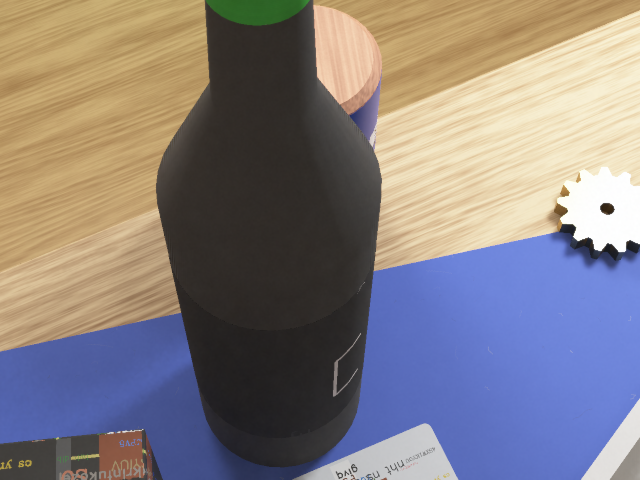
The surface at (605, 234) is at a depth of 0.57 metres.
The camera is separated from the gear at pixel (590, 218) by 0.58 metres.
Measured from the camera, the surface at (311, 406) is 0.46 metres away.
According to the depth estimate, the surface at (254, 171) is 0.34 metres from the camera.
